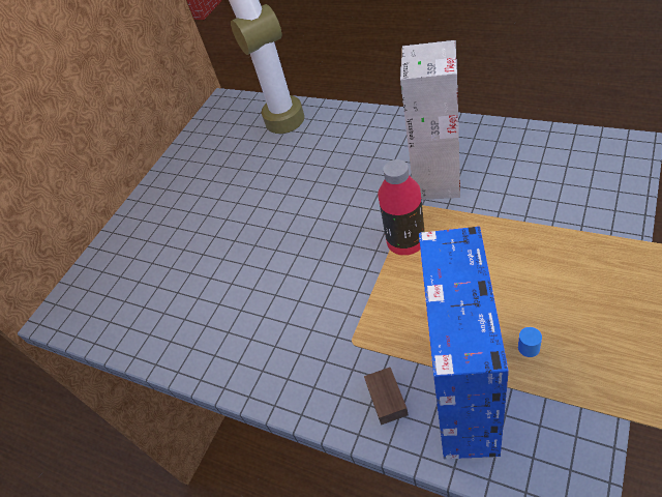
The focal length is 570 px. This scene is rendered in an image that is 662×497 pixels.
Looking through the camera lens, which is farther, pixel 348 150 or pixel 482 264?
pixel 348 150

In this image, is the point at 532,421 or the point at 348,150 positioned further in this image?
the point at 348,150

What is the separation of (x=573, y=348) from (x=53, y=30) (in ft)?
2.59

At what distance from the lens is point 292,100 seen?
999mm

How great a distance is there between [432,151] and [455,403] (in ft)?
1.25

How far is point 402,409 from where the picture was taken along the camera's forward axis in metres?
0.62

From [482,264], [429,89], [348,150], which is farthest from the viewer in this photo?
[348,150]

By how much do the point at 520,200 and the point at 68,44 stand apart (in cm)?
67.8

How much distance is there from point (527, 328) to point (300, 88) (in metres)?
1.79

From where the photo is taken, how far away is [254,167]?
0.96 meters

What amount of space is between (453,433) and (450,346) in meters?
0.12

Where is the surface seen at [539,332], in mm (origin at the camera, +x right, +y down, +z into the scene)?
(233, 94, 638)

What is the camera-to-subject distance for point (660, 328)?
25.29 inches

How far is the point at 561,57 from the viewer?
2.06 metres

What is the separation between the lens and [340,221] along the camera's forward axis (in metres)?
0.84

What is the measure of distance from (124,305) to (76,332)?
7.5 centimetres

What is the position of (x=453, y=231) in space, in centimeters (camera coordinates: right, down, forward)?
(11.7, -1.6, 54.2)

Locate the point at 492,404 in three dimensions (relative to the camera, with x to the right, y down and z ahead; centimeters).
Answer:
(14.0, 13.4, 49.2)

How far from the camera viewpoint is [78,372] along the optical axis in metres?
0.95

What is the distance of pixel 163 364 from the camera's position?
0.74m

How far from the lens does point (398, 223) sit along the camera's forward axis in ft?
2.39

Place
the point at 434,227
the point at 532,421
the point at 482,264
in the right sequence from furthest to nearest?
1. the point at 434,227
2. the point at 532,421
3. the point at 482,264
